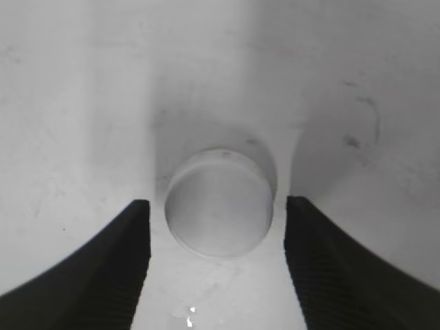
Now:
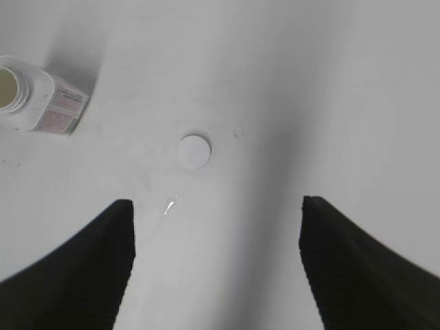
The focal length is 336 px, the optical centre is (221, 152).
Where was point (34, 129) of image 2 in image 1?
out of view
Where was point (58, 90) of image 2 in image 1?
out of view
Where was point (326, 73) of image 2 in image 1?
out of view
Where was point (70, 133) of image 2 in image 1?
out of view
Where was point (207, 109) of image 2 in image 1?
[238, 66]
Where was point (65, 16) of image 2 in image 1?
out of view
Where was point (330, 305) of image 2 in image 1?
on the gripper
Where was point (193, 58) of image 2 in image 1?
out of view
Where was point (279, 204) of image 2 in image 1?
out of view
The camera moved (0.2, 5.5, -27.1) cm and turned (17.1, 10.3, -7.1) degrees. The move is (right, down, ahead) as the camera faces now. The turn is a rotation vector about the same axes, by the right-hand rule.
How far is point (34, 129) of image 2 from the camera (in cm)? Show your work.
Same point in image 1: out of view, so can't triangulate
Estimated depth ≈ 30.2 cm
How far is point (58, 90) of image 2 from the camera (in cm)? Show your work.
Same point in image 1: out of view, so can't triangulate
Estimated depth ≈ 30.7 cm
